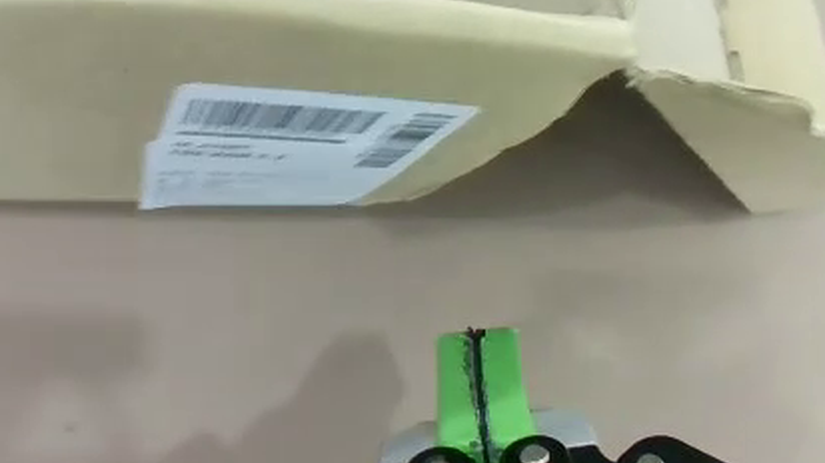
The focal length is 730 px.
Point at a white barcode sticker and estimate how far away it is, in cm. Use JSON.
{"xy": [234, 144], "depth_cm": 12.5}
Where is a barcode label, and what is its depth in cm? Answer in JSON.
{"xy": [204, 114], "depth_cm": 11.0}
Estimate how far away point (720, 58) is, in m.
0.288
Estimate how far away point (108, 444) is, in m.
0.173
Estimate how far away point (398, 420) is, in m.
0.204
